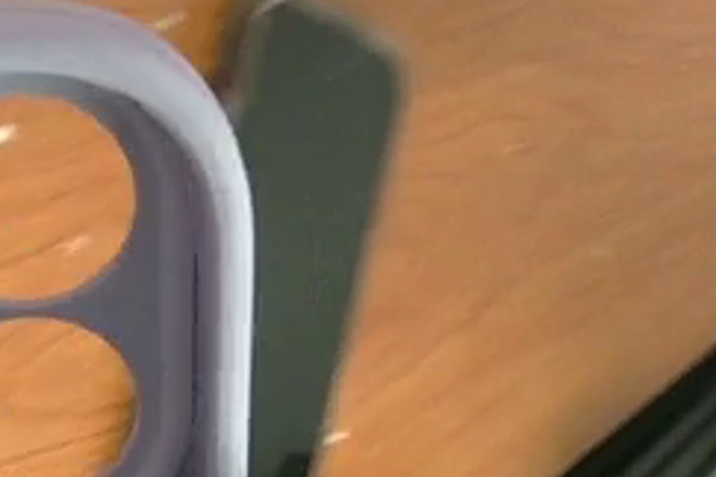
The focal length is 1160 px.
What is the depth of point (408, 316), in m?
0.373
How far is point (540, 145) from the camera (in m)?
0.436
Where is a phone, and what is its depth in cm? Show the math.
Location: (316, 86)
Opposite edges: (315, 1), (315, 460)
Apparent span = 460 - 1 = 459 px
True span ~ 12.6 cm
Distance = focal length * true span / apparent span = 1160 * 12.6 / 459 = 31.8 cm
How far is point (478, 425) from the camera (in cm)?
42.6
